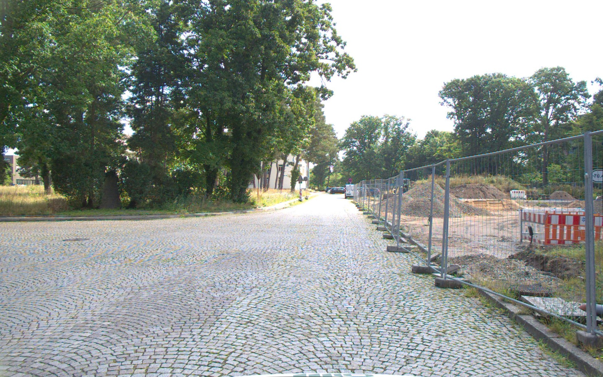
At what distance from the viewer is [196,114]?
118 feet

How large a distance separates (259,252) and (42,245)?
245 inches

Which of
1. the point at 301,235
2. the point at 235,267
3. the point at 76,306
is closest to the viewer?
the point at 76,306

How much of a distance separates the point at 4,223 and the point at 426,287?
20.6 meters

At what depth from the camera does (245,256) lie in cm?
1117

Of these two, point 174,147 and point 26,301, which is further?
point 174,147

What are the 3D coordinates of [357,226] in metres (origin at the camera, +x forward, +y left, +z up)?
(20.75, -2.09, -1.58)

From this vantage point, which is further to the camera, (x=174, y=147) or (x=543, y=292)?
(x=174, y=147)

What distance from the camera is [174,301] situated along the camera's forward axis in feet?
21.6

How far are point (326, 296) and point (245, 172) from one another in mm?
30709

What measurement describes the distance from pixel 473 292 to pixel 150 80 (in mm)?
29187

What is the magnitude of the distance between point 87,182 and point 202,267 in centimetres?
2343

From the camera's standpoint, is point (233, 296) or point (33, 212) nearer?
point (233, 296)

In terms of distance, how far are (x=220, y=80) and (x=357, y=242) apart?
1883 centimetres

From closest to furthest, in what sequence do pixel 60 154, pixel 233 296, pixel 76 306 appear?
1. pixel 76 306
2. pixel 233 296
3. pixel 60 154

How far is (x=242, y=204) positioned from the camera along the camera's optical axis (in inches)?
1440

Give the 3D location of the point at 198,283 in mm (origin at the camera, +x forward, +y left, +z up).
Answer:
(7755, 1651, -1435)

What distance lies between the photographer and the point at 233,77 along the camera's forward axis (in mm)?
30660

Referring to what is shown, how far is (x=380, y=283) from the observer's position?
815cm

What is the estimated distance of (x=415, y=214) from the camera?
34341 millimetres

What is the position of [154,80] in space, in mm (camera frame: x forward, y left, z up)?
(32706, 9806, 6447)

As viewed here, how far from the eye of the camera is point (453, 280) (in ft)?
27.2

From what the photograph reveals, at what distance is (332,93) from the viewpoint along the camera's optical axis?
38735 mm
